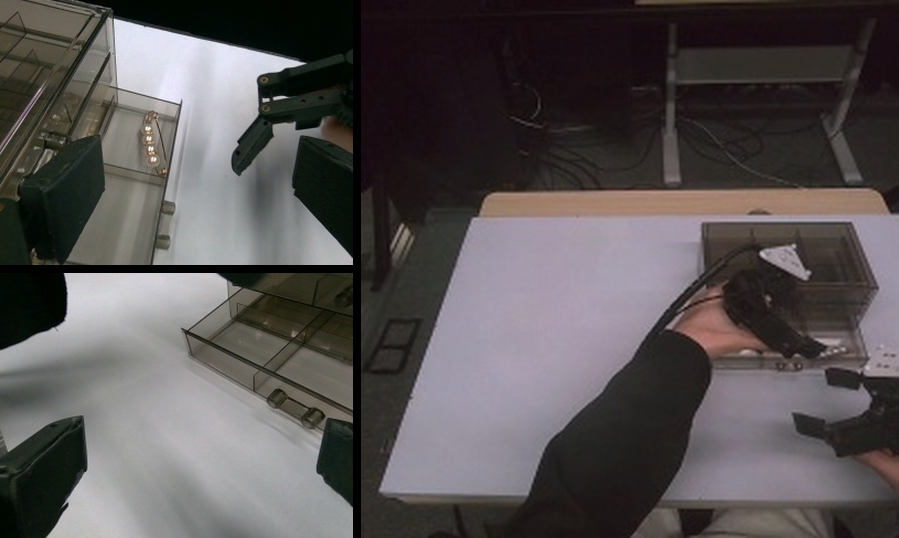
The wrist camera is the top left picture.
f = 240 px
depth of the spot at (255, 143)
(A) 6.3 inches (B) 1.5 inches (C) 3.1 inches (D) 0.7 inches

A

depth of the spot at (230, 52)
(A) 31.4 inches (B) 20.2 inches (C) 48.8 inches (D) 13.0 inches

D

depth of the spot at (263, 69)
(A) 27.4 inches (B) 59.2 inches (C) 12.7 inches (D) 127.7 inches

C

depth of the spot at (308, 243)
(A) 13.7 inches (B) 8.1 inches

B

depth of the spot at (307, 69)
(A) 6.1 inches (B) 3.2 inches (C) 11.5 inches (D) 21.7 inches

A

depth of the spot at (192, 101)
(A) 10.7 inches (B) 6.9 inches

A

